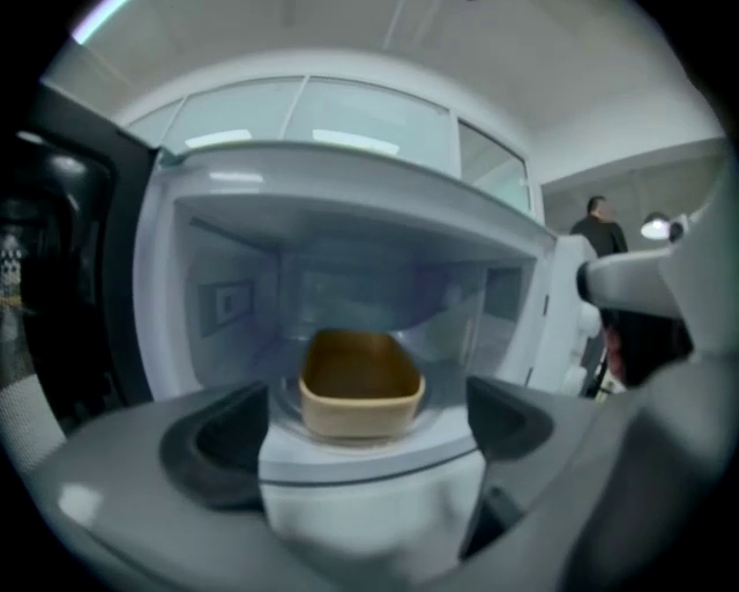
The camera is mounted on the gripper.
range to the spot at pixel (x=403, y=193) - 3.4 inches.
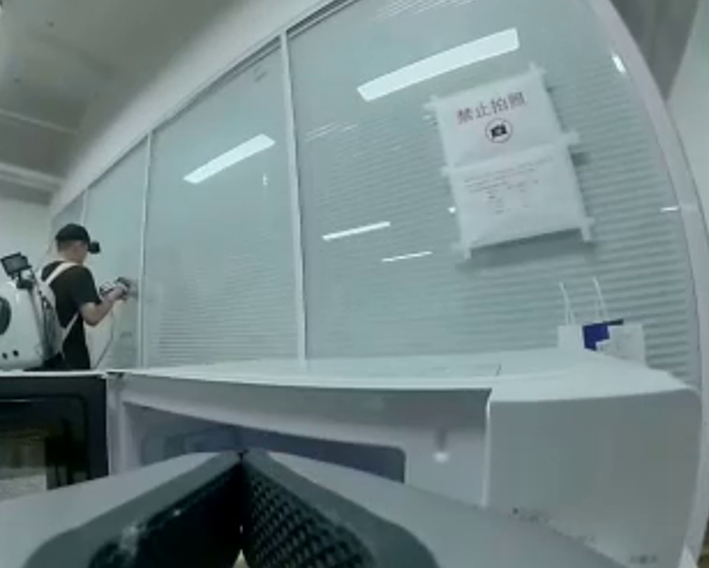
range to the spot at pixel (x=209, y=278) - 53.9 inches.
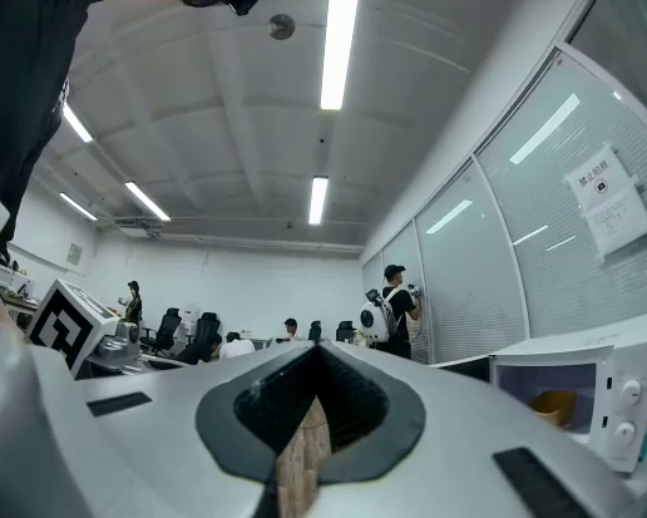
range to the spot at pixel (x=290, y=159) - 113.1 inches.
